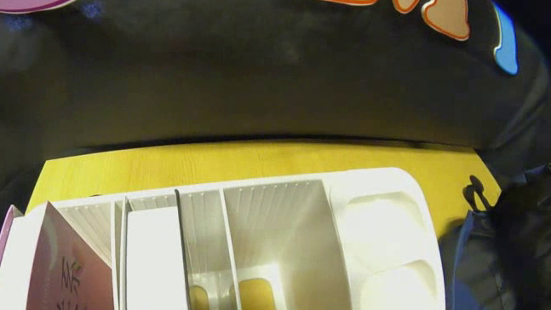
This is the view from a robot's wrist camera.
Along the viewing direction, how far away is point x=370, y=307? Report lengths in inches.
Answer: Point x=370, y=307 sits about 7.0 in away.
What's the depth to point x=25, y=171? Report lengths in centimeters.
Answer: Looks like 35.4 cm.
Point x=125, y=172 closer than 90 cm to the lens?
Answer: yep
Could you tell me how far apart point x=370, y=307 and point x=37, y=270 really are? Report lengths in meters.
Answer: About 0.228 m.
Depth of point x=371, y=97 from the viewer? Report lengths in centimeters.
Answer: It's about 42.8 cm away.
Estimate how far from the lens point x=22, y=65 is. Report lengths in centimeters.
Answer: Approximately 21.7 cm.
